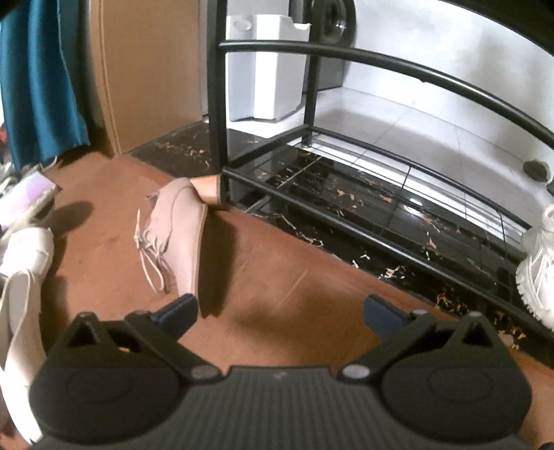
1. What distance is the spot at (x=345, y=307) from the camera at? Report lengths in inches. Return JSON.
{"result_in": 11.1}
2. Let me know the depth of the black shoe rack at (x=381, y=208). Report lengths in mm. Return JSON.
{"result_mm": 431}
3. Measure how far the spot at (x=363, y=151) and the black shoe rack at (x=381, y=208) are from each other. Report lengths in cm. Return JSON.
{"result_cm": 24.9}
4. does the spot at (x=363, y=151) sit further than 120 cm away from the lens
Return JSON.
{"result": false}
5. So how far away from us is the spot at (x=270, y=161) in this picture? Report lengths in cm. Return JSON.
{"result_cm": 52.9}
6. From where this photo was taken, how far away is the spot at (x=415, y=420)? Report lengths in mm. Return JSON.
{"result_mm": 39}
